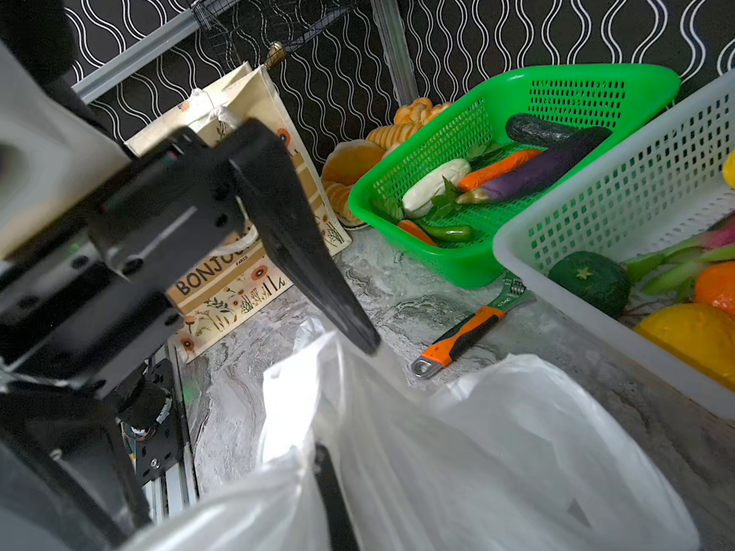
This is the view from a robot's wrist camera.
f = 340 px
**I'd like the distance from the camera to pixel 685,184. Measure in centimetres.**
Depth: 44.7 cm.

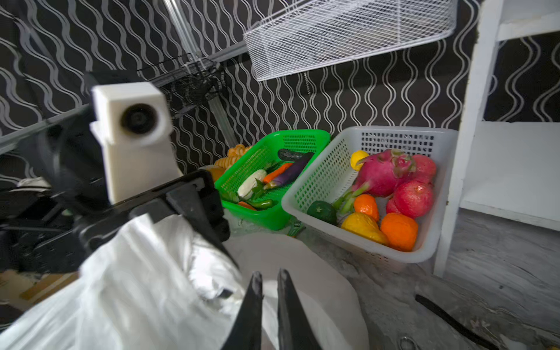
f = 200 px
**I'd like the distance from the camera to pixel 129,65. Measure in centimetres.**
Depth: 62.6 cm.

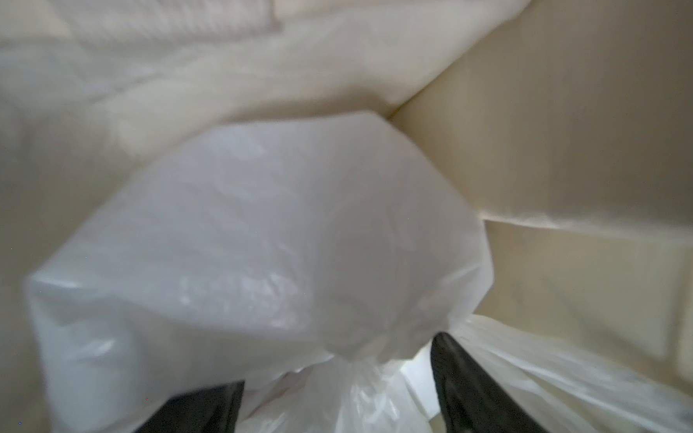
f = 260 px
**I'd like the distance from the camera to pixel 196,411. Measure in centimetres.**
Depth: 6.5 cm.

